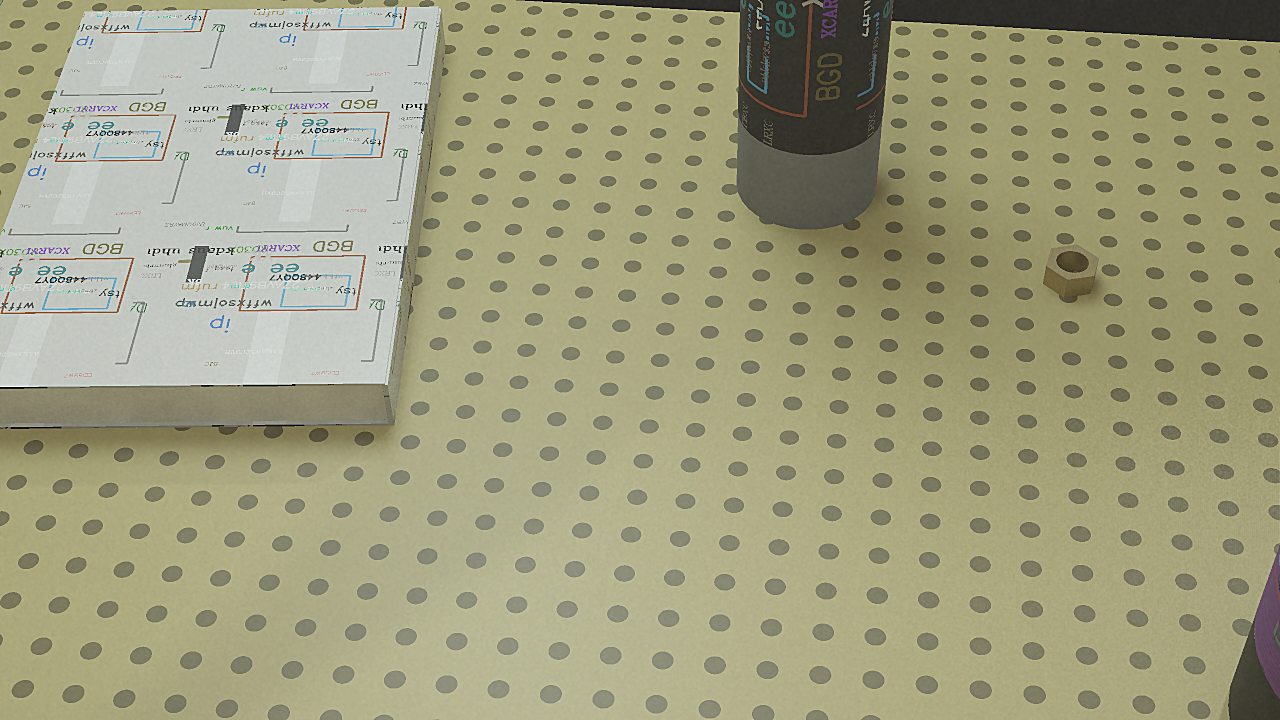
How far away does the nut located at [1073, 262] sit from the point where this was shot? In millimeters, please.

753 millimeters

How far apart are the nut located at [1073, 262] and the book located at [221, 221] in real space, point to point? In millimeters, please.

346 millimeters

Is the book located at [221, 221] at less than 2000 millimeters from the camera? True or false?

True

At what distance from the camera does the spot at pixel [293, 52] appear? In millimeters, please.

835 millimeters

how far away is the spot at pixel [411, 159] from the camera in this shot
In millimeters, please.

779 millimeters

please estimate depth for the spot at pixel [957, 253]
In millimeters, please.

765 millimeters

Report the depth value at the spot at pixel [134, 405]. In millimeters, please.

699 millimeters

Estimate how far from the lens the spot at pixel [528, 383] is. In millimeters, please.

718 millimeters

